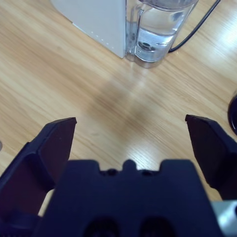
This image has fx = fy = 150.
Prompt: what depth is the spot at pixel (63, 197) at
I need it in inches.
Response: 1.8 in

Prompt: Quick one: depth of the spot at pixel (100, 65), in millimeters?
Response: 300 mm

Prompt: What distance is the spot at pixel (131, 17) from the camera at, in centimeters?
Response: 19.0 cm

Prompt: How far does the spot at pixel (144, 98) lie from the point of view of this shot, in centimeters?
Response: 28.9 cm

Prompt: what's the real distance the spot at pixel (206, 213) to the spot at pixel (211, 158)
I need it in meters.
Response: 0.053 m

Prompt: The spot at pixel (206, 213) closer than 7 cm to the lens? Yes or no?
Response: yes

